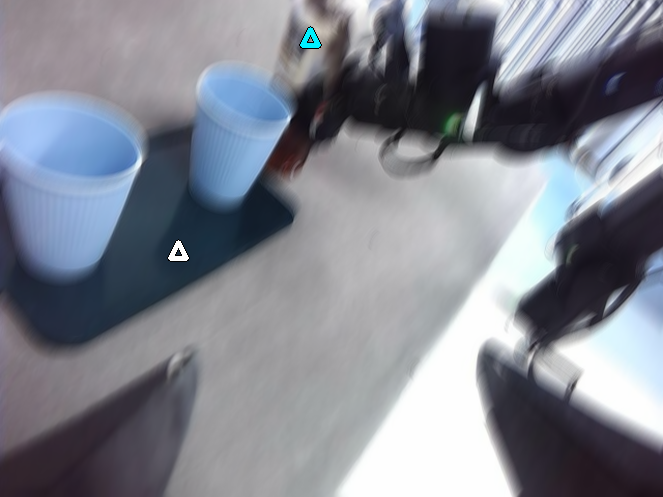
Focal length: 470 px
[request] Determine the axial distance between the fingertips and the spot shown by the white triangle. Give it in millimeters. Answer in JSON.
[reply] {"value_mm": 280}
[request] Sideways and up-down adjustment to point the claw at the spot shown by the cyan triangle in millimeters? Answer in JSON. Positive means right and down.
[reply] {"right_mm": -26, "down_mm": -102}
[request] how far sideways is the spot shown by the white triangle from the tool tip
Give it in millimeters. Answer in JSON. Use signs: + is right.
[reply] {"right_mm": -142}
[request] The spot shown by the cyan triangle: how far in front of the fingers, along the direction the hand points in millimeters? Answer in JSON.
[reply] {"value_mm": 360}
